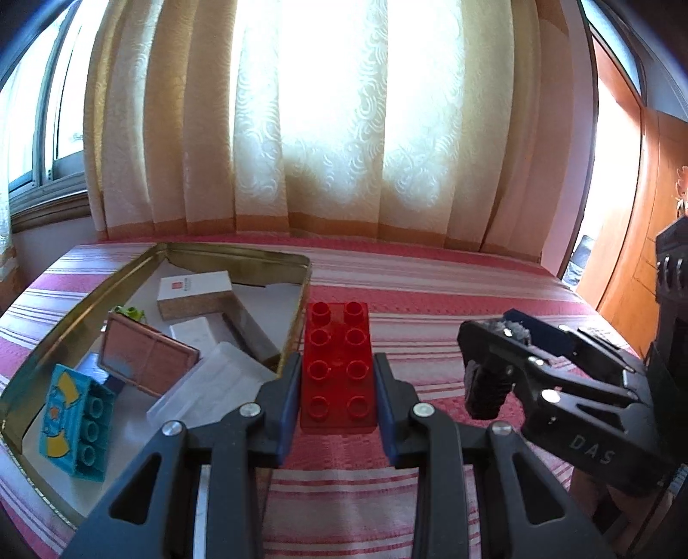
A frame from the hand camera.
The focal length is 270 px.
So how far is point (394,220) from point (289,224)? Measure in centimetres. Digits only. 19.8
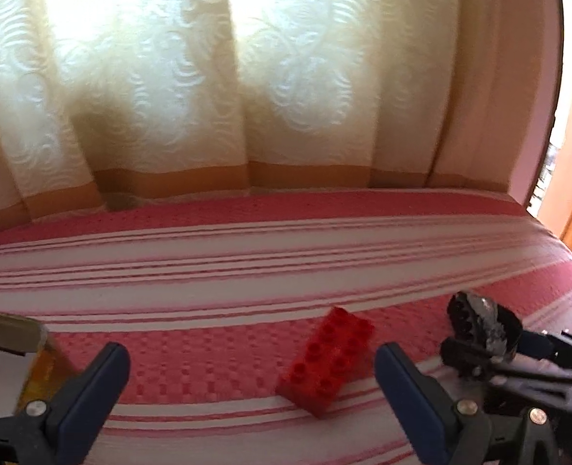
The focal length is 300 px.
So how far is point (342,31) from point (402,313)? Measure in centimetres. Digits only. 25.5
